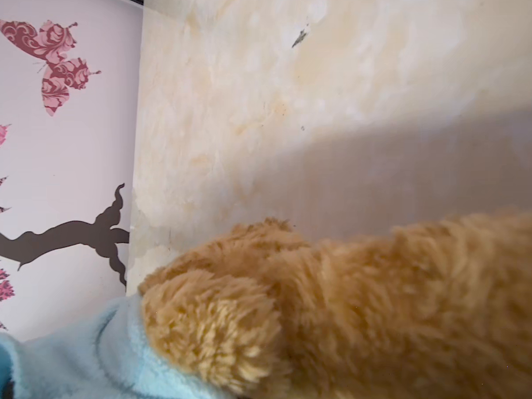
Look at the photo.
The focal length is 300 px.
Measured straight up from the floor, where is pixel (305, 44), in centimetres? about 0.0cm
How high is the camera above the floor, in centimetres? about 13.6cm
